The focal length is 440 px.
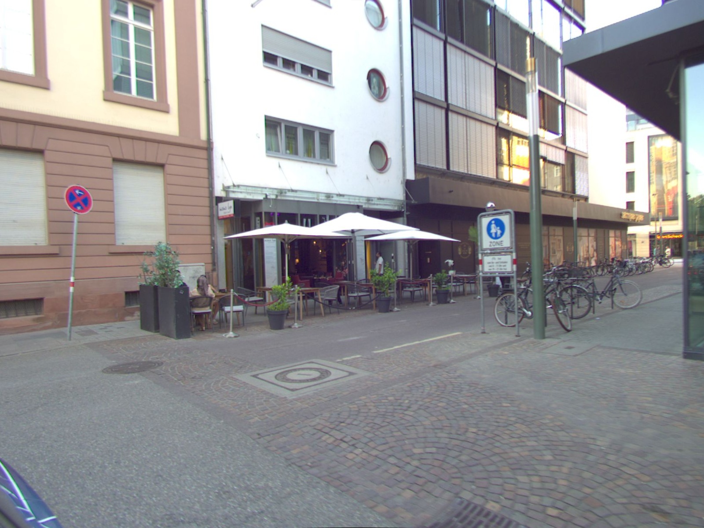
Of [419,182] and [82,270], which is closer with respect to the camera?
[82,270]

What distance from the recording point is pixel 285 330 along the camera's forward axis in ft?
31.2

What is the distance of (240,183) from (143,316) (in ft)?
15.4

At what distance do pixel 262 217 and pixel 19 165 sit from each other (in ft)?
22.8

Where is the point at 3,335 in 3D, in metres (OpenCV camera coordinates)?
(-7.52, 1.50, 9.62)

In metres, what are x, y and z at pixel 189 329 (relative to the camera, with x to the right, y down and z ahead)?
(-3.25, 1.28, 8.90)

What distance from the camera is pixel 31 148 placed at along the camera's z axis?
33.3 ft

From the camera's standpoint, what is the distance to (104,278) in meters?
11.1

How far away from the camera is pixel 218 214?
13074 millimetres

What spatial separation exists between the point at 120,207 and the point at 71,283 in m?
2.21

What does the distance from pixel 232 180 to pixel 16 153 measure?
205 inches

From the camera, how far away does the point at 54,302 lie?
10.4 m

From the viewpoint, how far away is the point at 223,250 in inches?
519

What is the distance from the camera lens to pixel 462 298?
1554 centimetres

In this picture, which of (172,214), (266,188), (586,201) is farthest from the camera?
(586,201)

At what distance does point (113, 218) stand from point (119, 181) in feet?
3.32

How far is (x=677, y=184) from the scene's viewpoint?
189 feet

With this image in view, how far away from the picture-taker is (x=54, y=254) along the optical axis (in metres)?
10.4

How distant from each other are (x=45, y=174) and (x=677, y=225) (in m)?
69.1

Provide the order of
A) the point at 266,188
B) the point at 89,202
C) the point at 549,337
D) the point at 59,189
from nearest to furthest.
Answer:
1. the point at 549,337
2. the point at 89,202
3. the point at 59,189
4. the point at 266,188

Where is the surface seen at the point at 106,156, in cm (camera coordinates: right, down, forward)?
(-617, -262, 1114)

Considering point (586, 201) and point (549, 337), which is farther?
point (586, 201)

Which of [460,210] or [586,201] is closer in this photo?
[460,210]
